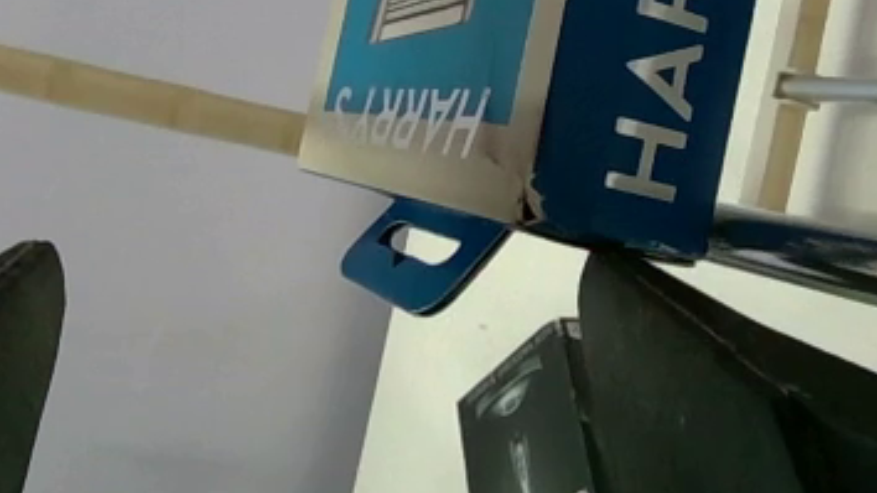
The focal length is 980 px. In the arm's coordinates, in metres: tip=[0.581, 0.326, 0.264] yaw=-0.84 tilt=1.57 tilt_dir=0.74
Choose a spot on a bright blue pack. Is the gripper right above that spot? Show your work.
Bright blue pack: pixel (533, 58)
Where the gripper would land: (467, 272)
Offset right in the image ≈ 0.034 m
Offset up in the image ≈ 0.015 m
Image right, in the arm's axes = (cos(yaw), sin(yaw)) = (cos(-0.84), sin(-0.84)) = (0.667, -0.745)
Image up, in the arm's axes = (-sin(yaw), cos(yaw)) = (0.745, 0.667)
Move = offset right × image right + offset up × image up = 0.034 × (0.667, -0.745) + 0.015 × (0.745, 0.667) = (0.034, -0.015) m
New position = tip + move = (0.581, 0.326) + (0.034, -0.015) = (0.615, 0.311) m
Length of the move = √(0.034² + (-0.015)²) = 0.037 m
Lined up (within 0.02 m)? 0.037 ≥ 0.02, so no
